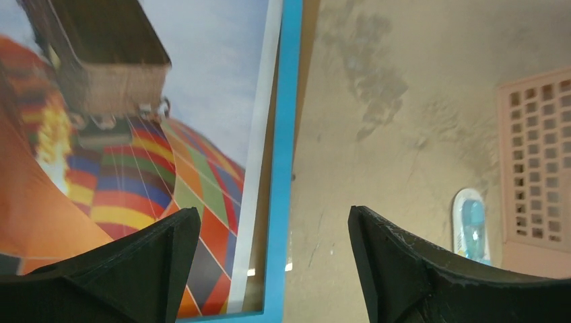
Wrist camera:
lens-to-surface at column 23, row 68 distance: 9in
direct distance the surface at column 23, row 68–the surface at column 110, row 43: 3in
the surface at column 447, row 170 camera range: 17in
depth reading for the surface at column 482, row 78: 18in
sensor-to-surface at column 394, row 122 distance: 15in
